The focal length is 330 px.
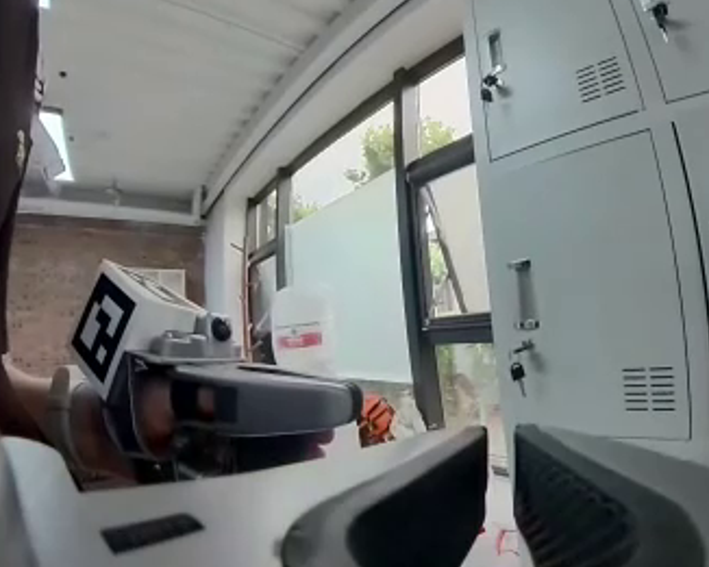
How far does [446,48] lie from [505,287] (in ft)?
6.31

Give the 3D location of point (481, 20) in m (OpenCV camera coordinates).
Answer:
(0.207, -0.536, 0.521)

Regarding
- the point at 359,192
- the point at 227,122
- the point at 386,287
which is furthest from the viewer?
the point at 227,122

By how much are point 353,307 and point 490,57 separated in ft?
6.66

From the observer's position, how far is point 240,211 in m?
4.55

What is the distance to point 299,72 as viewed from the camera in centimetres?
233.3

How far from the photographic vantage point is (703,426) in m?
0.23

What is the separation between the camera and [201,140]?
3.58 meters

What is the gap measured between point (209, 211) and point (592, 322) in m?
5.33

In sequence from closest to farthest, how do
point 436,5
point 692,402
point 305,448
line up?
point 305,448 < point 692,402 < point 436,5

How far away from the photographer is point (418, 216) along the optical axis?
5.890 feet

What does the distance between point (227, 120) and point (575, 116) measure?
140.41 inches

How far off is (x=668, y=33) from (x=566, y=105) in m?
0.19

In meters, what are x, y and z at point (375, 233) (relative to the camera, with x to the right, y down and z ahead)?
(0.129, -0.332, 2.232)

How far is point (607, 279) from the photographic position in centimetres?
33.7

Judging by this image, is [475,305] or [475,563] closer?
[475,563]

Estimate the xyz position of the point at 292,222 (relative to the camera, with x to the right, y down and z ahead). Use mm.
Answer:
(-642, -608, 3527)

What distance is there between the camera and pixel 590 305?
1.177ft

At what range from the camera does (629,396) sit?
0.31 meters

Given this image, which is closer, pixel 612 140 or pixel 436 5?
pixel 612 140

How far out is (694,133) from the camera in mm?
224

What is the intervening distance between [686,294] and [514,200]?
29.2 cm

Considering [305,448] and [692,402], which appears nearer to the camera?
[305,448]
